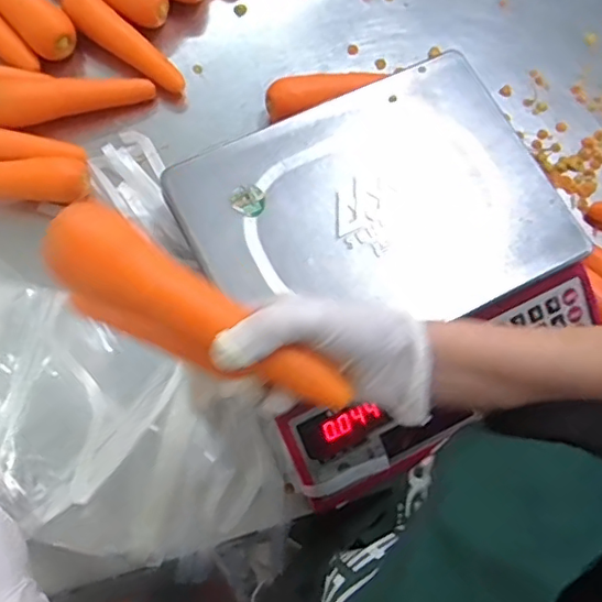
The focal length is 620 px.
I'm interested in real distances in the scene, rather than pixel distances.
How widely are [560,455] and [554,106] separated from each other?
20.40 inches

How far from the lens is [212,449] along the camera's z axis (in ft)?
1.749

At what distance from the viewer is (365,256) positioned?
504mm

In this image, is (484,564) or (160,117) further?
(160,117)

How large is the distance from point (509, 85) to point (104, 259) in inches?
21.41

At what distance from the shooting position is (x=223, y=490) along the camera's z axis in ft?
1.723

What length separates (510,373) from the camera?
0.361 meters

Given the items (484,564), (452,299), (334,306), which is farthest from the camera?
(452,299)

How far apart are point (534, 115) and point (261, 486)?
48.7 cm

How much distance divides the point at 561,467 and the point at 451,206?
0.288m

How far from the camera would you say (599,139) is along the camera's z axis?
2.221 ft

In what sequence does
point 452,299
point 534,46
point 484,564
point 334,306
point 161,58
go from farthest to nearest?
point 534,46 → point 161,58 → point 452,299 → point 334,306 → point 484,564

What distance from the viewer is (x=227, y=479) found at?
0.528 meters

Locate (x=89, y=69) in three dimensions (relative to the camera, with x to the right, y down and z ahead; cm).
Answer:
(-23.6, -25.8, 68.9)

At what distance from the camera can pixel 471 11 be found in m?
0.728

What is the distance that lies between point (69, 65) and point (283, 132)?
0.306 meters

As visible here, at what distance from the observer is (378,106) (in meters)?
0.546

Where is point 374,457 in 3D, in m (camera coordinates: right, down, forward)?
(0.060, 0.128, 0.509)

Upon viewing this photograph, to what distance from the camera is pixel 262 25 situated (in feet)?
2.272

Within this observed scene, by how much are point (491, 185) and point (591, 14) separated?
35.0 centimetres

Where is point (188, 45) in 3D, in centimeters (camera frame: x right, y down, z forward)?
(-12.4, -28.1, 68.4)

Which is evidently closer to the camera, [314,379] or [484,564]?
[484,564]

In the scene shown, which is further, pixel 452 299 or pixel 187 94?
pixel 187 94
